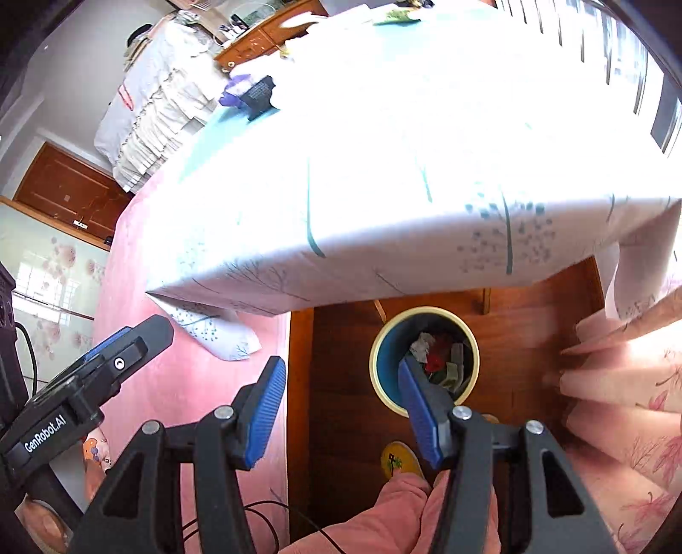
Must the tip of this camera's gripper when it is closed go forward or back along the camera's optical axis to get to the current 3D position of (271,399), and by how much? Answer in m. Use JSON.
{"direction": "back", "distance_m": 0.034}

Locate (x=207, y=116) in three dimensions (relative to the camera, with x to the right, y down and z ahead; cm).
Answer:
(-86.8, -113.3, 123.3)

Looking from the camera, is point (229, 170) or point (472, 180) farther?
point (229, 170)

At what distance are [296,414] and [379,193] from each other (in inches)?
28.95

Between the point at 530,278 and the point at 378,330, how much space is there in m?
0.641

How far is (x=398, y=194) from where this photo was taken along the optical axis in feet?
0.515

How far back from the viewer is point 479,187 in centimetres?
13.2

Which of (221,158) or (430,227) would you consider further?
(221,158)

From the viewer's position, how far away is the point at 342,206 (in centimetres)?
17.6

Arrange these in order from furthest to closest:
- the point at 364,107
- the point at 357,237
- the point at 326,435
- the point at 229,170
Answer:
the point at 326,435, the point at 229,170, the point at 364,107, the point at 357,237

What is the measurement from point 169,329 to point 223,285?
0.163 m

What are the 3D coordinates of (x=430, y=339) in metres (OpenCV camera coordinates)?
(0.239, 0.128, 0.666)

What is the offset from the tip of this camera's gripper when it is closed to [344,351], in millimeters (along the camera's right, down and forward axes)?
(8, 164, 735)

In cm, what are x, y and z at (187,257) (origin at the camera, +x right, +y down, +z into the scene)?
(-18.5, -4.2, 27.2)

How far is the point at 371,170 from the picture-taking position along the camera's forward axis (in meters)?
0.173

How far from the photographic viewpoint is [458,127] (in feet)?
0.485

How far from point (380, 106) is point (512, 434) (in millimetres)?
252

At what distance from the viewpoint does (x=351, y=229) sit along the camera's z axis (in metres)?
0.170

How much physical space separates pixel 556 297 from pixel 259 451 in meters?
0.849

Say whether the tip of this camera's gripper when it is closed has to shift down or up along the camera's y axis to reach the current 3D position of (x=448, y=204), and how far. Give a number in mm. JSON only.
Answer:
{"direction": "up", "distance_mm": 89}

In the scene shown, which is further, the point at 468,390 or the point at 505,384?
the point at 505,384

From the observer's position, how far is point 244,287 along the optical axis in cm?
27.1

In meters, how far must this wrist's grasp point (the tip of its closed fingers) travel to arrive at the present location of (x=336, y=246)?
0.086

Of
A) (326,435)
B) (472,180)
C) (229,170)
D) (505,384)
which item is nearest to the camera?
(472,180)

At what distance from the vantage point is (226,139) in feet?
1.087

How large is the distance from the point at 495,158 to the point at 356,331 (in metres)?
0.766

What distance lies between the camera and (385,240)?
167 millimetres
